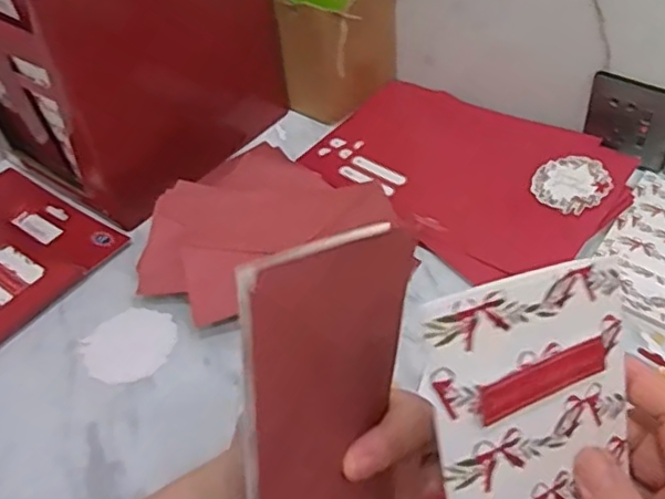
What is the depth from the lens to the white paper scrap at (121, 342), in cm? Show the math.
Opposite edges: (78, 343), (176, 343)
True size across the view ≈ 7.8 cm
Size in the image = 176 - 78 = 98 px
Focal length ≈ 670 px
Distance = focal length × true size / size in the image = 670 × 7.8 / 98 = 53.3 cm
